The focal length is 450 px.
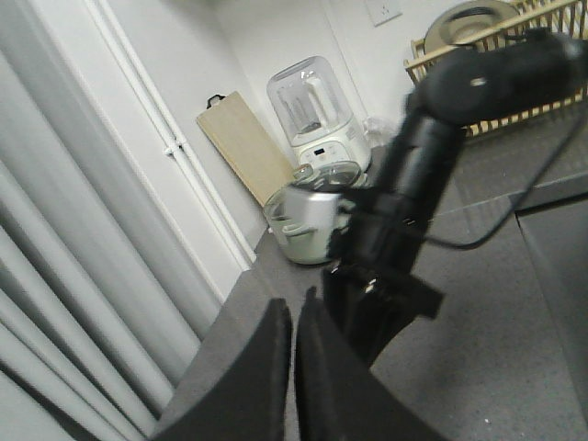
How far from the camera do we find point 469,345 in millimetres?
599

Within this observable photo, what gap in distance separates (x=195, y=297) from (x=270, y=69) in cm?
80.8

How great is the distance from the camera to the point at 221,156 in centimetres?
118.3

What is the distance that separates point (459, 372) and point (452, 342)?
0.177ft

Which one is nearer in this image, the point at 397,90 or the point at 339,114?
the point at 339,114

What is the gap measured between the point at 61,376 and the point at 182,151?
0.538m

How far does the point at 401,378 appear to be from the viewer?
0.603 m

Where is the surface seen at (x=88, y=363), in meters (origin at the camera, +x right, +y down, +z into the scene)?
(-0.312, 0.244, 0.692)

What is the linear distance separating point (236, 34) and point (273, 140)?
0.348m

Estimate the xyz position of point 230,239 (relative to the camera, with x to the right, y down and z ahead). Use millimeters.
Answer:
(-154, 89, 1085)

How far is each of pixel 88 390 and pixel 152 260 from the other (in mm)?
268

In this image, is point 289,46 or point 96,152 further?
point 289,46

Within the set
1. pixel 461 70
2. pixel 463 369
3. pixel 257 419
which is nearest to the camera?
pixel 257 419

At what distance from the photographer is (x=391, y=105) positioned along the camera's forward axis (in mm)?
1410

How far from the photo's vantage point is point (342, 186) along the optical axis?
0.393 m

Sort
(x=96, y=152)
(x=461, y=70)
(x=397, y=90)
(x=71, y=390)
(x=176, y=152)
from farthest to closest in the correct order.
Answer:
1. (x=397, y=90)
2. (x=176, y=152)
3. (x=96, y=152)
4. (x=71, y=390)
5. (x=461, y=70)

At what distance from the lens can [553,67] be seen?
339 mm

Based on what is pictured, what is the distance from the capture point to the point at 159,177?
0.955 m

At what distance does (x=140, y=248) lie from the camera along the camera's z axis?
87.1 cm

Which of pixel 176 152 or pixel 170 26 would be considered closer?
pixel 176 152

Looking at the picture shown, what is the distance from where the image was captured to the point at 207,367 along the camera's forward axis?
2.735 feet

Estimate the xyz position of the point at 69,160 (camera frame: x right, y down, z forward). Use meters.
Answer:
(-0.377, -0.070, 0.764)

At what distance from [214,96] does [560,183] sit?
0.863m
